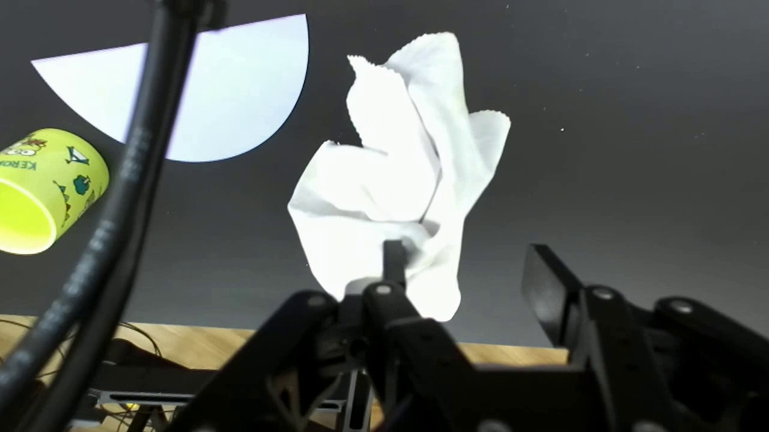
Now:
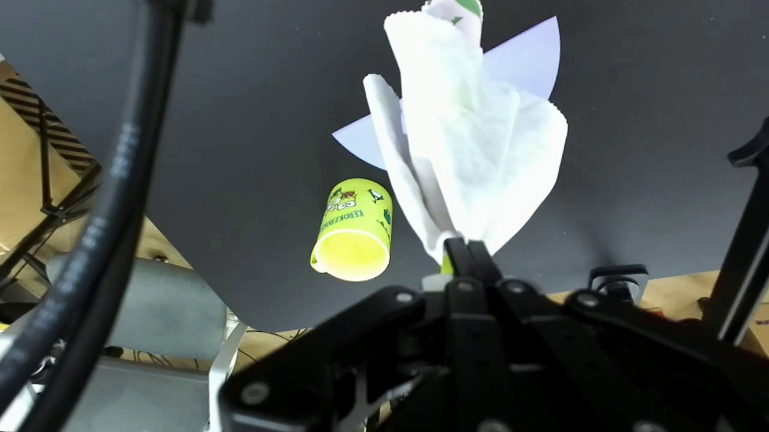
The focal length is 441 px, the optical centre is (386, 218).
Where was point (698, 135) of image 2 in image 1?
hidden
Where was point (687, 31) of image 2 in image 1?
hidden
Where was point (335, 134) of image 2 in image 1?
[36, 64]
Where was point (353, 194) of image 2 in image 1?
[41, 144]
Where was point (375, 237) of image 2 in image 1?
[36, 200]
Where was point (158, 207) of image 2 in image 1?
out of view
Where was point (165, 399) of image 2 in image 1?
out of view
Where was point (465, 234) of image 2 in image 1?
moved
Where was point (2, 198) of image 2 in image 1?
out of view
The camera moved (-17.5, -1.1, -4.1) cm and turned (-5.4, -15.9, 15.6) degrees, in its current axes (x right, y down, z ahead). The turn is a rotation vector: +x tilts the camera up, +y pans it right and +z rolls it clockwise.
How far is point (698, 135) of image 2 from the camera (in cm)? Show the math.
Match in image 1: hidden, so can't triangulate
Depth by eye ≈ 48.7 cm
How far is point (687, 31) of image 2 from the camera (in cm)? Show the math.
Match in image 1: hidden, so can't triangulate
Depth by eye ≈ 41.4 cm
